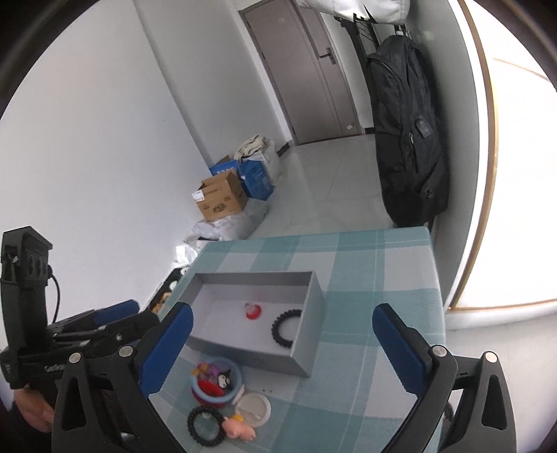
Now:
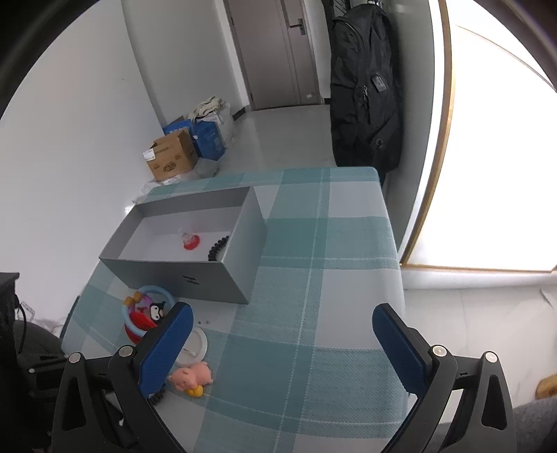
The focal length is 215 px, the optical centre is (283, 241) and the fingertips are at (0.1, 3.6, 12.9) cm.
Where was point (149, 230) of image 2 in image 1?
[210, 294]
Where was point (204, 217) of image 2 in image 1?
[266, 292]
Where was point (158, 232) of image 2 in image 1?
[219, 297]
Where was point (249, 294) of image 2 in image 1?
[310, 370]
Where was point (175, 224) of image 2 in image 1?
[235, 293]
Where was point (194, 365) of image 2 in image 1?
[258, 427]
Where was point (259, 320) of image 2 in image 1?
[318, 392]
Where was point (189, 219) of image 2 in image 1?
[250, 291]
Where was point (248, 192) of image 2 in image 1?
[312, 280]
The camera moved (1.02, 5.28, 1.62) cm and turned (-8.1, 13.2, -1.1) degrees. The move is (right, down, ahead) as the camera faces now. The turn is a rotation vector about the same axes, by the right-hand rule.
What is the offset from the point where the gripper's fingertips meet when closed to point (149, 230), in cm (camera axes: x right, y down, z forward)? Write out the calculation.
Match in image 1: (210, 294)
Lens distortion: too large to triangulate
Depth: about 26.6 cm
Right of the camera: about -19.3 cm
Down from the camera: about -1.7 cm
From the fingertips = (right, down, depth) - fingertips = (-19.3, -1.7, 26.6) - (0.1, 3.6, 12.9) = (-19.4, -5.3, 13.7) cm
Is that point where the fingertips would close? no
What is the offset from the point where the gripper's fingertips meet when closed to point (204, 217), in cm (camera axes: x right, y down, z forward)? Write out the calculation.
Match in image 1: (266, 292)
Lens distortion: small
With the camera's turn undone = (266, 292) rotated by (8.1, -13.2, 1.1) degrees = (215, 261)
Parallax in y = 261 - 217 = 44 px
Pixels from centre = 261 - 241 = 20 px
Depth = (focal length * move down - pixels from centre * move ahead) / parallax = (215 * 5.28 - 20 * 1.62) / 44 = (1135.2 - 32.4) / 44 = 1102.8 / 44 = 25.1 cm
Right of the camera: about -9.9 cm
Down from the camera: about -3.0 cm
From the fingertips = (right, down, depth) - fingertips = (-9.9, -3.0, 25.1) - (0.1, 3.6, 12.9) = (-10.0, -6.6, 12.2) cm
Is that point where the fingertips would close? no
